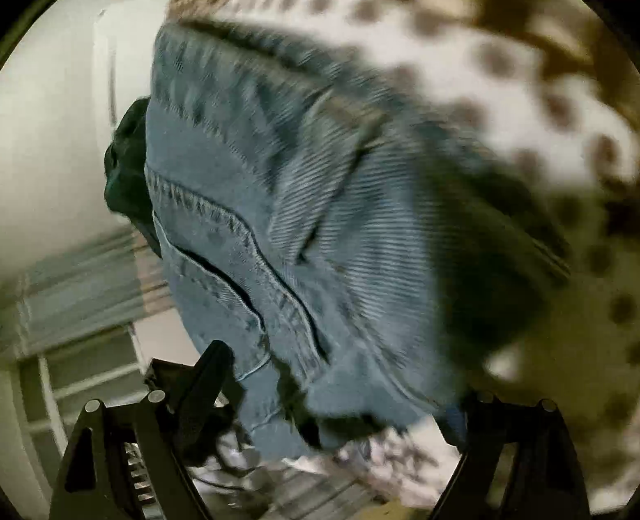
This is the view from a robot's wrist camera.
The additional distance from the camera to the spot at pixel 102,313, beyond the spot at pixel 134,103, is 0.63 metres.
Measured from the camera, the spot at pixel 119,274 is 2.15 metres away.
The spot at pixel 163,344 lies at roughly 2.08 metres from the camera.
The estimated depth of the spot at pixel 136,320 from the camera is 2.09 metres.
